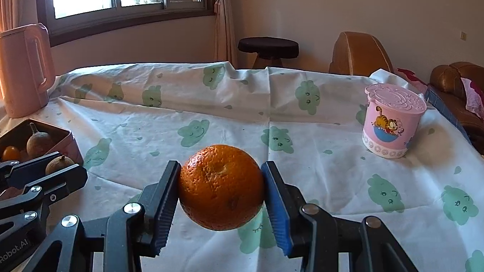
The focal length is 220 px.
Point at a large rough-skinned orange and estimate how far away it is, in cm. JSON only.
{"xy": [221, 188], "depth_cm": 9.4}
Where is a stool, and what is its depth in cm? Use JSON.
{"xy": [269, 49], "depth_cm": 191.9}
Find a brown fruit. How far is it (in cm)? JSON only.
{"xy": [62, 162], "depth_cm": 13.2}
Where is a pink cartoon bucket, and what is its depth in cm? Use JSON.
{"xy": [395, 112], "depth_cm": 21.6}
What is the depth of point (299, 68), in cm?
237.0
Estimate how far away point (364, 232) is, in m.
0.057
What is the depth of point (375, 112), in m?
0.247
